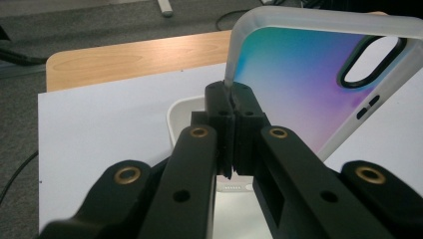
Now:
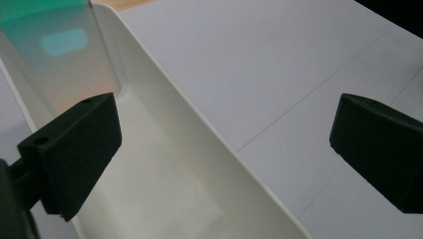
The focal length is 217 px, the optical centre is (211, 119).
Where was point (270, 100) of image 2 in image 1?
hidden
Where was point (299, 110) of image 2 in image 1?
hidden
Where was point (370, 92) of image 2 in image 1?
out of view
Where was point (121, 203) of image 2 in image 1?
out of view
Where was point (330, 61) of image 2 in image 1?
out of view
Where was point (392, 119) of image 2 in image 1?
on the gripper
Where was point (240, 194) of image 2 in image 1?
out of view
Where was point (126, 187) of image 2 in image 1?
out of view
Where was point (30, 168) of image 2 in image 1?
on the gripper
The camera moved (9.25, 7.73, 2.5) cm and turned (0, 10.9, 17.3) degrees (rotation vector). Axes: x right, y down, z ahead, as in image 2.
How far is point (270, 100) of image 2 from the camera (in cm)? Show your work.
Match in image 1: hidden, so can't triangulate
Estimated depth ≈ 30.1 cm
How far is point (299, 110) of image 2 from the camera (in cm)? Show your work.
Match in image 1: hidden, so can't triangulate
Estimated depth ≈ 30.0 cm
